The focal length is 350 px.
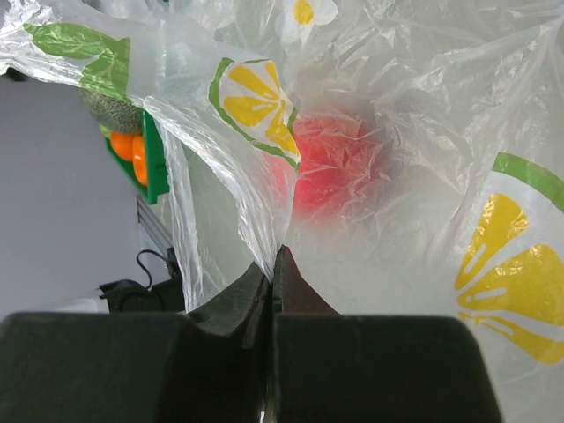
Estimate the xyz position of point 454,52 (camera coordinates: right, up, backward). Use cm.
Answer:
(11.1, 10.6, -23.0)

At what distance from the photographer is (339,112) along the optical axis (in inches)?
12.12

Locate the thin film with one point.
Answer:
(262, 224)

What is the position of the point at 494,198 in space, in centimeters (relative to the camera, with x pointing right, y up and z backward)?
(13.6, 0.7, -22.7)

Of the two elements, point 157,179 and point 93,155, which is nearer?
point 157,179

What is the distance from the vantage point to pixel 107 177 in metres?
0.744

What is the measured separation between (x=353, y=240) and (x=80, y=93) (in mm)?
402

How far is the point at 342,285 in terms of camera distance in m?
0.334

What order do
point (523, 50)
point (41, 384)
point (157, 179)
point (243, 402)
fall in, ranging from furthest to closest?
point (157, 179)
point (523, 50)
point (243, 402)
point (41, 384)

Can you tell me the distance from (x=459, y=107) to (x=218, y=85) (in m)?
0.169

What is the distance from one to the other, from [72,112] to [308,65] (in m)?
0.536

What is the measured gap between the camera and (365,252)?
31.3cm

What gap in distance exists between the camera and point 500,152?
0.221 m

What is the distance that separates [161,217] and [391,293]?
1.748 ft

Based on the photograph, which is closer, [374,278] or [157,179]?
[374,278]

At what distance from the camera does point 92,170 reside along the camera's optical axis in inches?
28.26

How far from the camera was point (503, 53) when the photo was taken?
0.211 meters

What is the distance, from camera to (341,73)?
301 mm
